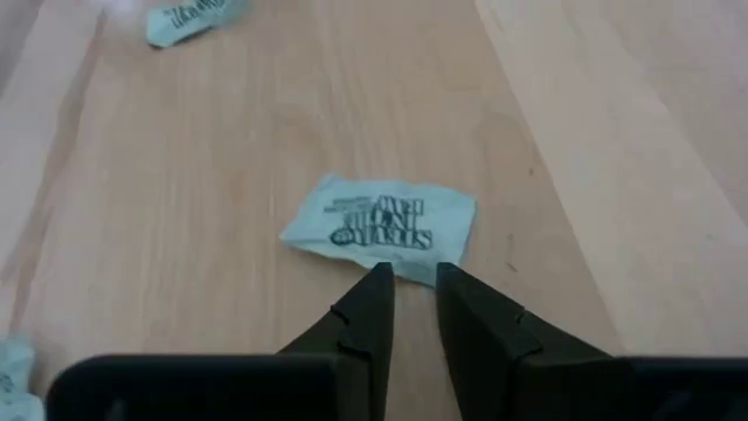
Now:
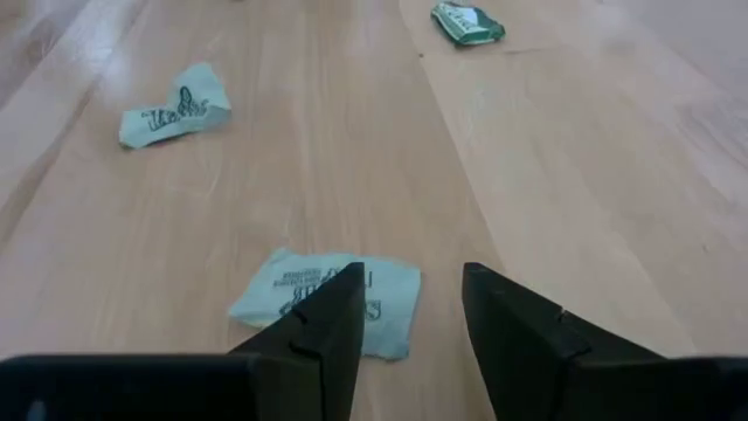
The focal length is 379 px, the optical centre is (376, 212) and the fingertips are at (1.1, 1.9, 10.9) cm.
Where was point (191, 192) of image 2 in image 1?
[222, 88]
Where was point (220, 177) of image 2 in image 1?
[248, 67]
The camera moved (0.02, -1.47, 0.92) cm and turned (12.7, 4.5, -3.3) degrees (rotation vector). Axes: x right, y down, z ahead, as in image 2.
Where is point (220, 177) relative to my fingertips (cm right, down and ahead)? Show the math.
In image 1: (248, 67)
Lens distortion: small
Without the rotation = (248, 67) rotated by (-12.7, -4.5, 3.3) degrees = (229, 147)
Parallax in y = 147 - 177 = -30 px
Pixels from centre = 147 - 212 = -65 px
Depth = (focal length * move down - pixels from centre * move ahead) / parallax = (379 * (-1.47) - (-65) * 0.92) / (-30) = (-557.13 - (-59.8)) / (-30) = -497.33 / (-30) = 16.6 cm
Right of the camera = (x - centre x) * depth / focal length = (220 - 376) * 16.6 / 379 = -6.8 cm
Down from the camera = (y - centre y) * depth / focal length = (177 - 212) * 16.6 / 379 = -1.5 cm
Offset = (right, down, depth) - fingertips = (-6.8, -1.5, 16.6) - (1.1, 1.9, 10.9) = (-7.9, -3.4, 5.7) cm
Between the fingers? no
